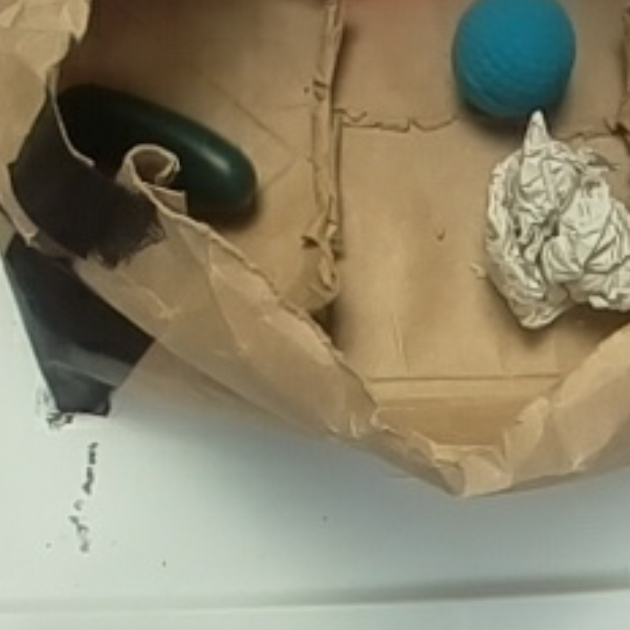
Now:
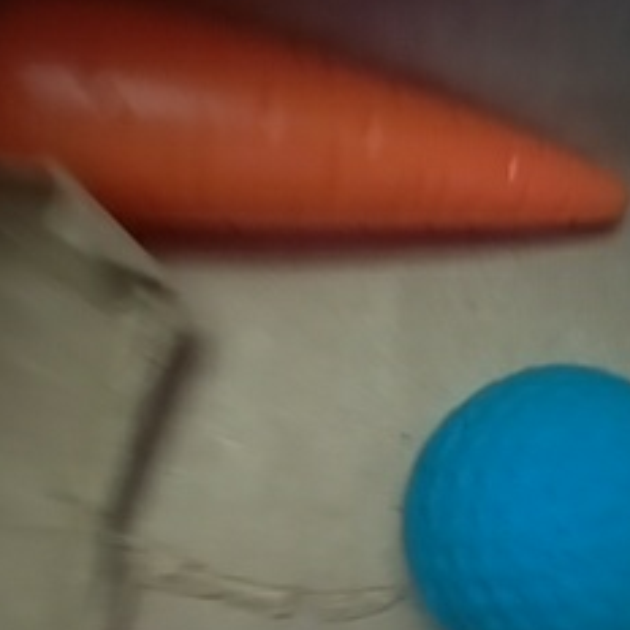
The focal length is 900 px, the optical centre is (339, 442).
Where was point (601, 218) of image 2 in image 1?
out of view
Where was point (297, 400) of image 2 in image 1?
[397, 45]
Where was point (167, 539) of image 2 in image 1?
[352, 107]
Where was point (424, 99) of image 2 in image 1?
out of view
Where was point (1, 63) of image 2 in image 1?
out of view
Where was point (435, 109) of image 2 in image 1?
out of view
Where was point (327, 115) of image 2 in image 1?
out of view
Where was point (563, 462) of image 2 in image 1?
[506, 11]
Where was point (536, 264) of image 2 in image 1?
out of view
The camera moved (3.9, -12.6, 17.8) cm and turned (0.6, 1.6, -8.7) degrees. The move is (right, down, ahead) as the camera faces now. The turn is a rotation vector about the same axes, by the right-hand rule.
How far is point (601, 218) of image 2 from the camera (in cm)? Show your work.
In image 1: out of view, so can't triangulate
Depth ~ 13.5 cm
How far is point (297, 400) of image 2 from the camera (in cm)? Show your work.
In image 1: (397, 45)
Lens distortion: small
Without the rotation = (397, 45) rotated by (-0.6, -1.6, 8.7) degrees = (430, 68)
Parallax in y = 68 - 400 = -332 px
Pixels from centre = 68 - 442 = -374 px
Depth = (focal length * move down - pixels from centre * move ahead) / parallax = (900 * (-12.6) - (-374) * 17.8) / (-332) = (-11340 - (-6657.2)) / (-332) = -4682.8 / (-332) = 14.1 cm
